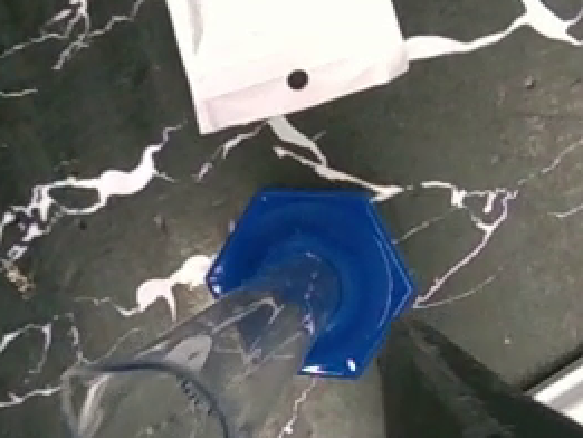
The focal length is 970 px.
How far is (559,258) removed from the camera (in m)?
0.265

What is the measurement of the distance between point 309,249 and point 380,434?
0.188 ft

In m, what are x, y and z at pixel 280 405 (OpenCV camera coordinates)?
(-0.004, 0.053, 0.275)

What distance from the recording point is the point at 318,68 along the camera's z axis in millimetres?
265

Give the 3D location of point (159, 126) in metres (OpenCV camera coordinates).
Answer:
(-0.038, -0.026, 0.277)

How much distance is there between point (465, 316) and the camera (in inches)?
10.59

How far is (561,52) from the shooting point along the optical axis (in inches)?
10.32

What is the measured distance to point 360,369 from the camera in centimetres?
26.7

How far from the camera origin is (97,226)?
281 mm

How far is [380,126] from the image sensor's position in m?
0.269

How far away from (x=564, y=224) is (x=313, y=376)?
3.14 inches

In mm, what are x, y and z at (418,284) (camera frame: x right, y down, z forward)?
(34, 18, 270)

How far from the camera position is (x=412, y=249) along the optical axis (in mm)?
270

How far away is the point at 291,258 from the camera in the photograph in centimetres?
26.2
